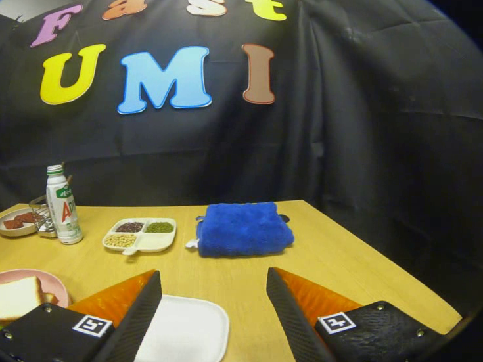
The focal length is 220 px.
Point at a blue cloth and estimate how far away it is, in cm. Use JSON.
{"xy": [243, 230], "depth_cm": 40.8}
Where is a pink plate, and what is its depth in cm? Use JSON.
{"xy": [53, 287], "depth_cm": 23.7}
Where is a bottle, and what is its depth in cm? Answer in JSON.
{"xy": [59, 192], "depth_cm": 38.4}
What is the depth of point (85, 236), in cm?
46.9
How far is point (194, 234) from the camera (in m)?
0.50
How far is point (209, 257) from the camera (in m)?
0.40
